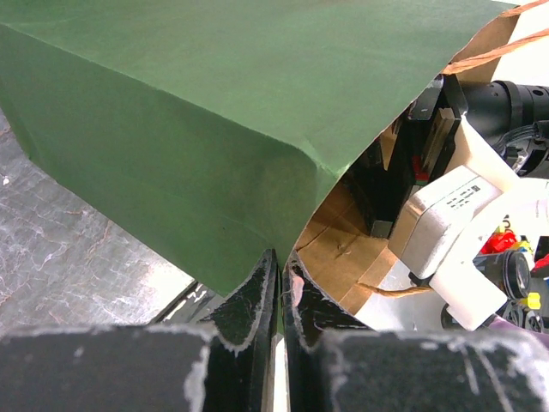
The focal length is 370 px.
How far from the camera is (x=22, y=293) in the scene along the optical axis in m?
0.278

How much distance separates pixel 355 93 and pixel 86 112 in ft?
0.430

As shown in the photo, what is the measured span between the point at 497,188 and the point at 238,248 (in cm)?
11.2

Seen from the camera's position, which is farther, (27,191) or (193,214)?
(27,191)

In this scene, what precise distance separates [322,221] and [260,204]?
0.128m

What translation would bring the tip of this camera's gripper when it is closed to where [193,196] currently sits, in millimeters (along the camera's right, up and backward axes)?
(-36, 23, -10)

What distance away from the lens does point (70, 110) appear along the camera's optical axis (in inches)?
7.57

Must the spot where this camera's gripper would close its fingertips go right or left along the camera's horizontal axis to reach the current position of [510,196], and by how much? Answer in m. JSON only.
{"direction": "right", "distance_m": 0.097}

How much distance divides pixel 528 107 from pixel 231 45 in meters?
0.167

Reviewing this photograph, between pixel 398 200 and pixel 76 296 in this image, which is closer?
pixel 398 200

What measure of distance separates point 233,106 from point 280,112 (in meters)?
0.016

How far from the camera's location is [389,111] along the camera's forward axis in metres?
0.125

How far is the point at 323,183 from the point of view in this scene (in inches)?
4.30

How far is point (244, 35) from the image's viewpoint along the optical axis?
161mm

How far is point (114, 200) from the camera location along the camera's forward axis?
0.718 ft

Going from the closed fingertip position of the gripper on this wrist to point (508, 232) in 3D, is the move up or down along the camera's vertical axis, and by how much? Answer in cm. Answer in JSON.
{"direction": "down", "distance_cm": 3.6}

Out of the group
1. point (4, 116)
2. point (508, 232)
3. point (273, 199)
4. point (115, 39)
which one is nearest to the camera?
point (273, 199)

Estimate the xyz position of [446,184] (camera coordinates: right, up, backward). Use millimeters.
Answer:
(73, 9, -155)

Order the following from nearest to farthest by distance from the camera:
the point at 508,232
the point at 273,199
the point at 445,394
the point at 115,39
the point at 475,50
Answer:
the point at 445,394, the point at 273,199, the point at 115,39, the point at 475,50, the point at 508,232

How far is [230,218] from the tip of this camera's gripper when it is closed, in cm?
2.4

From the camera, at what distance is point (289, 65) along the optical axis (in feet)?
0.471

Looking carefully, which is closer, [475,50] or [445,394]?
[445,394]

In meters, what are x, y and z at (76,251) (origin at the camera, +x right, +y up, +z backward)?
(-0.161, -0.037, -0.304)

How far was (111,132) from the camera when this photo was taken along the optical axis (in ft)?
0.579

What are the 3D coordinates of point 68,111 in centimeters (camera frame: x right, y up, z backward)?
(-10.8, 4.9, -19.5)

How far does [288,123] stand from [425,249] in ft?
0.278

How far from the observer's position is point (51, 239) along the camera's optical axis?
0.294 metres
